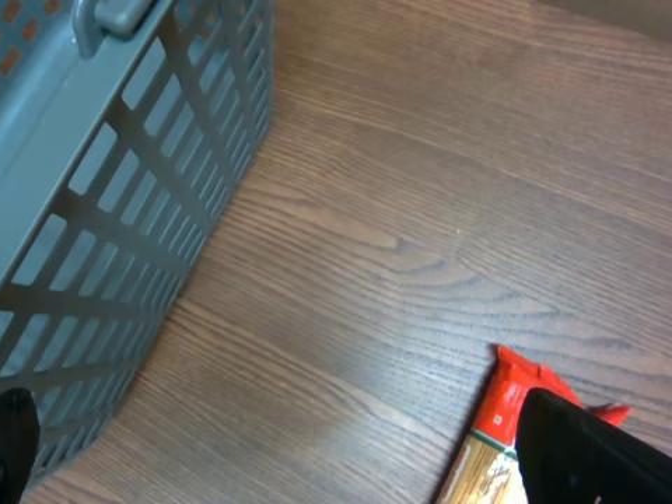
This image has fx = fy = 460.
### The grey basket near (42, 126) sideways from the fingers: how far?
6.9 cm left.

### How far to go forward till I'm level with the grey basket?
About 7.1 cm.

